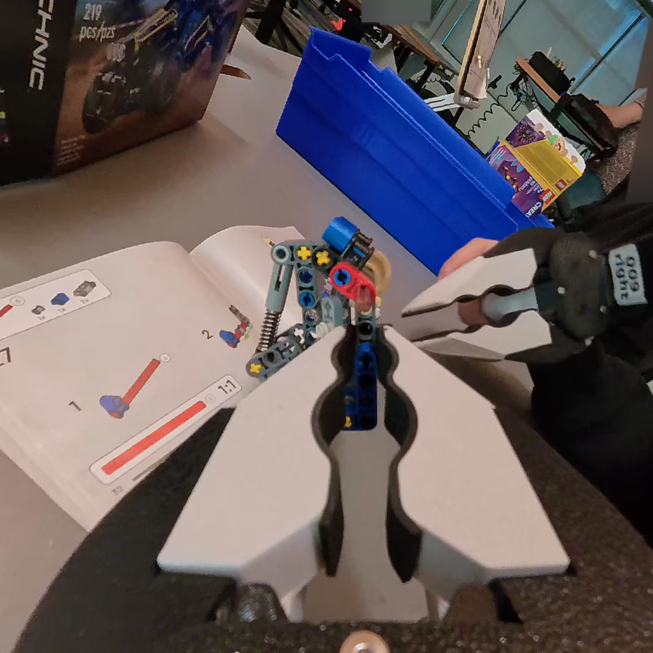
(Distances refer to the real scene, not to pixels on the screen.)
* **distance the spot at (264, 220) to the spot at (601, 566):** 33.7 cm
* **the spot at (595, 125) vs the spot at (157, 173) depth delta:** 199.5 cm
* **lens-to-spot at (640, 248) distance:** 25.2 cm
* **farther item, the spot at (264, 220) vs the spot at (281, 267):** the spot at (264, 220)
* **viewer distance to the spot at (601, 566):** 5.6 cm
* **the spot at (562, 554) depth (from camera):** 5.8 cm
